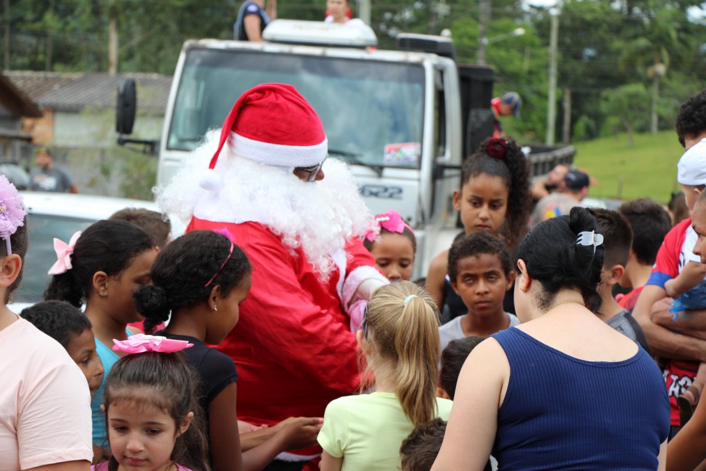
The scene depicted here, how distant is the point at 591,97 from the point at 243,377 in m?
57.8

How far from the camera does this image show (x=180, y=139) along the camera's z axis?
7.57 meters

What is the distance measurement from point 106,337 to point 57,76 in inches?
1637

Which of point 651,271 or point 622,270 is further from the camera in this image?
point 651,271

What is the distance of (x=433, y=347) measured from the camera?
3002mm

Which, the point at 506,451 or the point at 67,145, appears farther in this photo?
the point at 67,145

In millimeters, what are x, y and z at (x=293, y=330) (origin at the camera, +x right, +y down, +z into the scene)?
(-215, 345, 3129)

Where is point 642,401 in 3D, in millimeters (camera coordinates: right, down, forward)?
(769, 442, 2291)

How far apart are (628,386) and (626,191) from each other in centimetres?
4084

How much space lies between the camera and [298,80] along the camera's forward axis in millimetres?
7516

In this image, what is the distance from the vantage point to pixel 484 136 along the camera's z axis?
302 inches

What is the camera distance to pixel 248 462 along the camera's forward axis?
10.5 ft

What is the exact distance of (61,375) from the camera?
7.18 feet

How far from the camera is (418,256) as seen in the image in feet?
23.1

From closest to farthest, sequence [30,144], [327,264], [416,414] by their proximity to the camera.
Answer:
[416,414] → [327,264] → [30,144]

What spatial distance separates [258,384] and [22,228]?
133cm

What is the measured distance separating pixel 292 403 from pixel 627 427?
5.14ft

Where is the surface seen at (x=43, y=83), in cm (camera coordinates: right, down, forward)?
(-1479, -724, 4112)

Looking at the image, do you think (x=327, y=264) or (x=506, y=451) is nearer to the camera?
(x=506, y=451)

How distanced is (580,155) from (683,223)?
1998 inches

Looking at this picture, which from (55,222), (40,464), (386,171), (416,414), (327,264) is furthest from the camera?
(386,171)

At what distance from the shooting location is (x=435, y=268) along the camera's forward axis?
4750 mm

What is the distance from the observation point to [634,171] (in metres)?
46.7
